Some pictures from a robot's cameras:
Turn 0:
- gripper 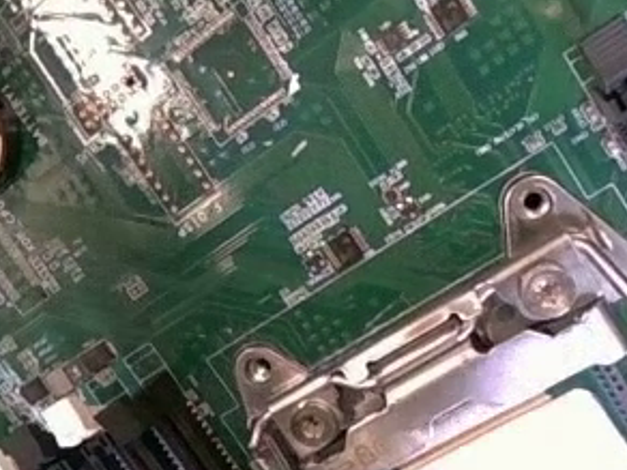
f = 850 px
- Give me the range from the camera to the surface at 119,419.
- Roughly 14.2 cm.
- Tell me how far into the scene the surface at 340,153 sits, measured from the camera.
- Roughly 14.9 cm.
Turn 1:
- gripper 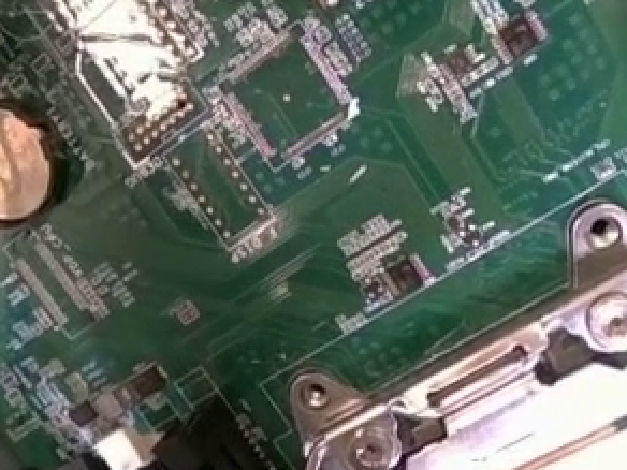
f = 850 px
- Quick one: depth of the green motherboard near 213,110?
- Roughly 14.8 cm.
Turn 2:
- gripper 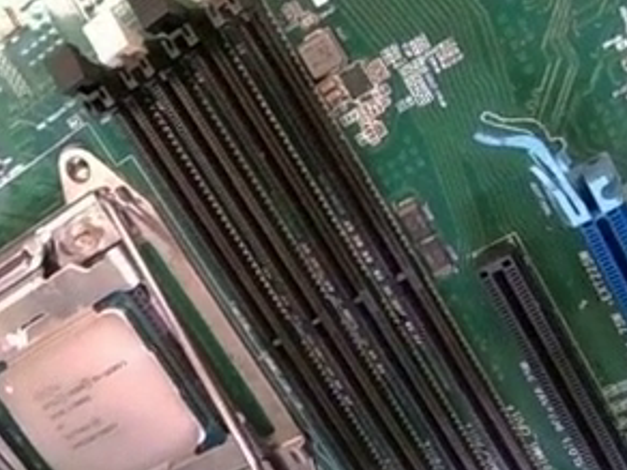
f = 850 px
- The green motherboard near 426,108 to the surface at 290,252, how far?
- Roughly 3.9 cm.
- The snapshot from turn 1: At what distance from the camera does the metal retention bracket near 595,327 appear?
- Roughly 13.8 cm.
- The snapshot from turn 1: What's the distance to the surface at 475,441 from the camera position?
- Roughly 14.3 cm.
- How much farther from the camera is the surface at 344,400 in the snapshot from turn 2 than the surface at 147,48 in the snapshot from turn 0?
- 3.8 cm.
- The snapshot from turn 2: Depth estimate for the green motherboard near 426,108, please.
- Roughly 17.1 cm.
